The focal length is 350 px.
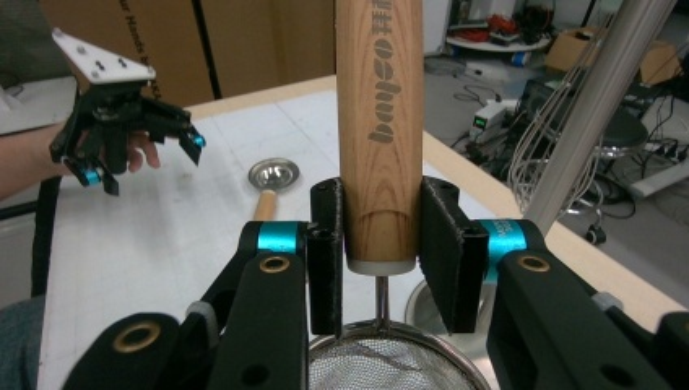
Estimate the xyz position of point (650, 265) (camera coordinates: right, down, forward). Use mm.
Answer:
(1079, 251, 1236)

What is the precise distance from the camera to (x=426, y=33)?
2560 mm

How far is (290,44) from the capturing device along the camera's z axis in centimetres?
209.4

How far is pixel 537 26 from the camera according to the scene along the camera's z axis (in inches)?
112.20

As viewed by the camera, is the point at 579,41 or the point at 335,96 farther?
the point at 579,41

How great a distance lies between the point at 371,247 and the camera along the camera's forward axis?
9.7 cm

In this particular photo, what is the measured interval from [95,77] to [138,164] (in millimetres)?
143

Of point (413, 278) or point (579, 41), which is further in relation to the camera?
point (579, 41)

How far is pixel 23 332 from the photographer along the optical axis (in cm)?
40.0

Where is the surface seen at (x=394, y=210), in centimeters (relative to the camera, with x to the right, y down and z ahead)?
(1.3, 0.4, 9.6)

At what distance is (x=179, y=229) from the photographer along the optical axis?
1.460 feet

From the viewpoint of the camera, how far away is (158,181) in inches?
20.56

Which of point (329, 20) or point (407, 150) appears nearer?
point (407, 150)

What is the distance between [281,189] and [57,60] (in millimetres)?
2673

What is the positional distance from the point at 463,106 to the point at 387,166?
7.501 ft

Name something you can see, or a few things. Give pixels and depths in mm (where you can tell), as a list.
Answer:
- handle [379, 114]: 93 mm
- mesh bowl [390, 361]

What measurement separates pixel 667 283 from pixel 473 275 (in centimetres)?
155.7

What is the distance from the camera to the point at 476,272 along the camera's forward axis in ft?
0.24
